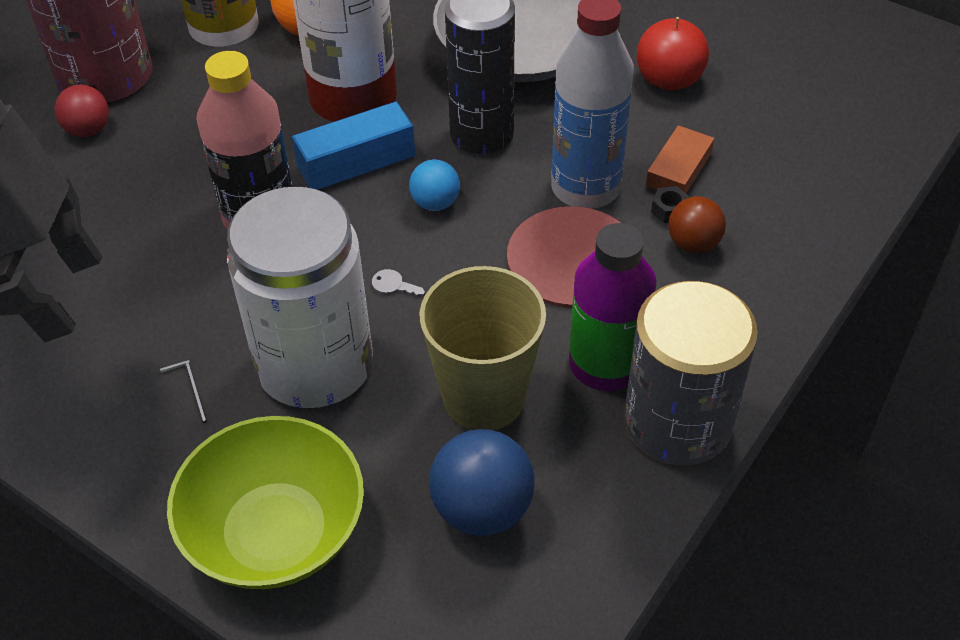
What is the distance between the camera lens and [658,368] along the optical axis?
753 mm

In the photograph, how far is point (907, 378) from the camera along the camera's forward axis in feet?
5.640

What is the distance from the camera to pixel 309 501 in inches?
31.73

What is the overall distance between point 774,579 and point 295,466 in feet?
2.930

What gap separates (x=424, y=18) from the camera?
1.131 metres

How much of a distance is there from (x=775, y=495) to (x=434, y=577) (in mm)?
928

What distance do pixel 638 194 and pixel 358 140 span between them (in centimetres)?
22.7

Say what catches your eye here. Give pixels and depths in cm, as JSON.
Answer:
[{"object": "block", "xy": [354, 146], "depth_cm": 97.6}]

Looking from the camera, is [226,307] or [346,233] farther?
[226,307]

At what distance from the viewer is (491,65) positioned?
94.0 centimetres

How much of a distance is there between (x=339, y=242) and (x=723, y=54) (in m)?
0.486

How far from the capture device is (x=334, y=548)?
74.2 centimetres

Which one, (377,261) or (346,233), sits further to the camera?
(377,261)

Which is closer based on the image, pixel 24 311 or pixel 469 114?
pixel 24 311

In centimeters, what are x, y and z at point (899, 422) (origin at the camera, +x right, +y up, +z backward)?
(56.9, -13.9, -167.3)

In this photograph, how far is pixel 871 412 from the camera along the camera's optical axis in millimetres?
1564

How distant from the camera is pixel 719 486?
814 millimetres

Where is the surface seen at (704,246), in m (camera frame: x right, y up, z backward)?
(0.168, 0.055, -0.921)
